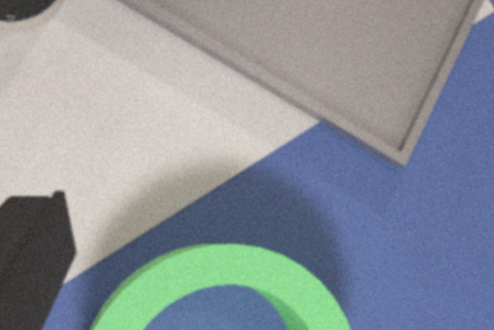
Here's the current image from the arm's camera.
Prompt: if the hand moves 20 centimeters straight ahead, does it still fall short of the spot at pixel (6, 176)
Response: no

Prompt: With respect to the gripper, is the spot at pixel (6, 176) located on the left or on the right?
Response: left

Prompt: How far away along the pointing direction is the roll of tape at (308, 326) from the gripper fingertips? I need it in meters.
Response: ~0.108 meters

